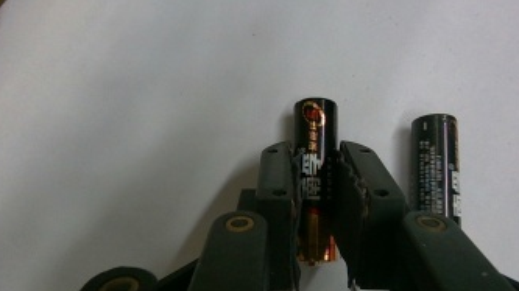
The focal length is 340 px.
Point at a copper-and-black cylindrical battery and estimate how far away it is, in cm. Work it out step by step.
Position in the image: (314, 114)
Edge pixels: (314, 98), (314, 263)
Size in the image = 263 - 98 = 165 px
Real size ≈ 4.5 cm
Distance from the camera = focal length * real size / size in the image = 340 * 4.5 / 165 = 9.3 cm
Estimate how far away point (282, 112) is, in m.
0.113
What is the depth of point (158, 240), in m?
0.101
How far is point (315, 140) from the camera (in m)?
0.091
